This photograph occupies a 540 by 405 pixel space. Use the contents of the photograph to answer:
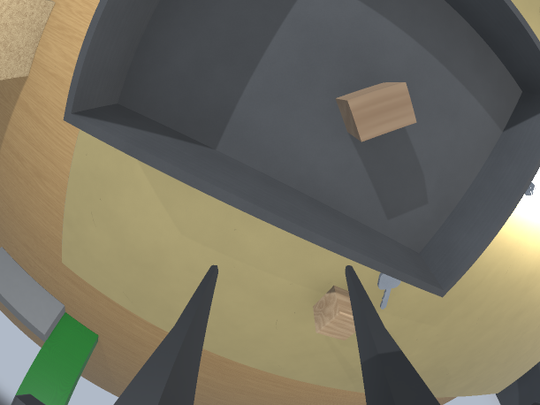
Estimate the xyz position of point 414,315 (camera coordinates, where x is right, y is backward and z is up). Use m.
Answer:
(0.162, -0.227, -0.129)

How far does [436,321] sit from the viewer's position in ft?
0.769

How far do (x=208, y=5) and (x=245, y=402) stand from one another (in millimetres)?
2754

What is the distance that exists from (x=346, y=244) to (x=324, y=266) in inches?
2.91

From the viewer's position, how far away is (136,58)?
0.433 feet

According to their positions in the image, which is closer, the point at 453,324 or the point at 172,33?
the point at 172,33

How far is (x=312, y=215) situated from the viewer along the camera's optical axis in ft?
0.469

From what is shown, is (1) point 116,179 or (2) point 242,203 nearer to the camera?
(2) point 242,203

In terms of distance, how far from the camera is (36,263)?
1.251 metres

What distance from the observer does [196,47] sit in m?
0.129

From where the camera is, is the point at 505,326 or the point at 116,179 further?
the point at 505,326

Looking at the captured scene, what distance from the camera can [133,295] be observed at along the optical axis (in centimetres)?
23.3

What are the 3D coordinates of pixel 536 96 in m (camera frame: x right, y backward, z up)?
(0.206, -0.099, 0.086)

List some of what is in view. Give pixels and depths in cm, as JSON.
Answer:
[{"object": "block", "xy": [376, 110], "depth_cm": 11.1}, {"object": "bin", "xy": [285, 133], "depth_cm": 15.1}, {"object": "key", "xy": [386, 286], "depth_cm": 20.2}, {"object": "bolt", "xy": [530, 190], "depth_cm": 14.1}]

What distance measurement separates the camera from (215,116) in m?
0.148

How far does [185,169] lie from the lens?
116 millimetres

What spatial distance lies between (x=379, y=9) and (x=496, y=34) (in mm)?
87

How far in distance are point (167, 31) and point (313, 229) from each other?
15.3cm
